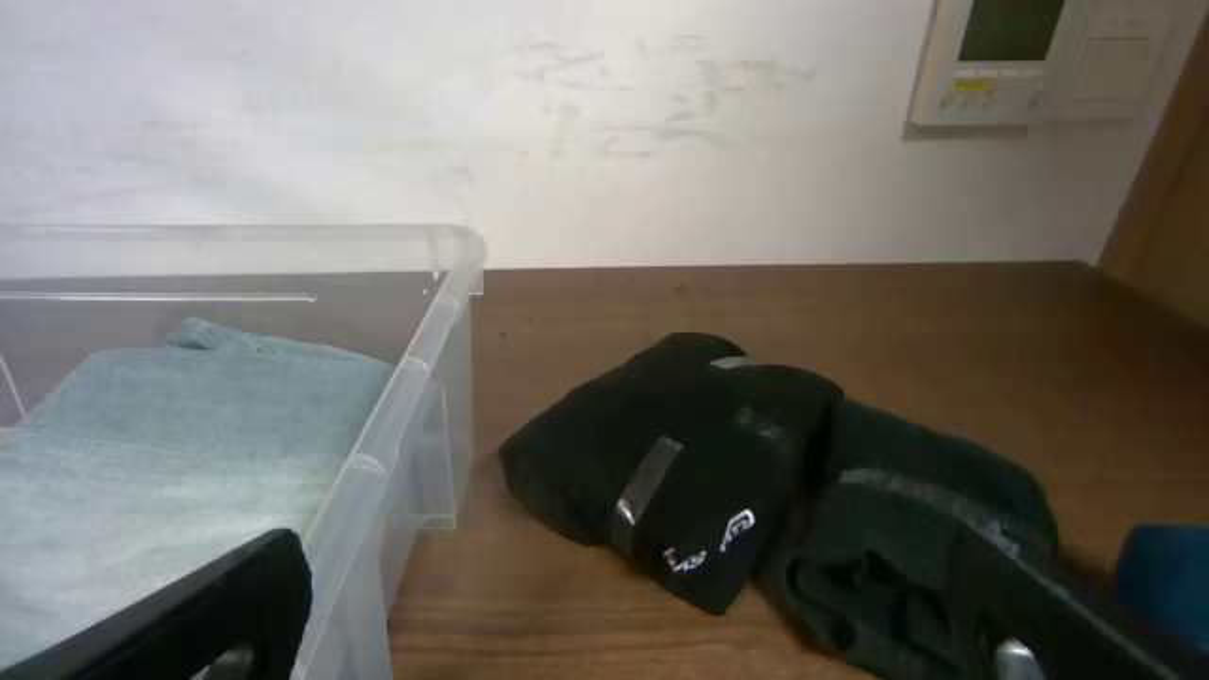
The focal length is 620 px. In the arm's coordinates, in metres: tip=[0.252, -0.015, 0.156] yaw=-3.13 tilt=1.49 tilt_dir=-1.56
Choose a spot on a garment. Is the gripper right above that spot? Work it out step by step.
Garment: at (178, 452)
Spot straight below the gripper: below the image
Offset right in the image: about -0.196 m
Offset up in the image: about 0.154 m
Image right, in the arm's axes = (cos(yaw), sin(yaw)) = (cos(-3.13), sin(-3.13)) = (-1.000, -0.012)
Image up, in the arm's axes = (-sin(yaw), cos(yaw)) = (0.012, -1.000)
Move = offset right * image right + offset up * image up = -0.196 * (-1.000, -0.012) + 0.154 * (0.012, -1.000) = (0.198, -0.152) m
New position = tip + move = (0.252, -0.015) + (0.198, -0.152) = (0.450, -0.167) m
Length of the move = sqrt(0.198^2 + (-0.152)^2) = 0.250 m
Lined up (within 0.02 m)? 0.250 >= 0.02, so no
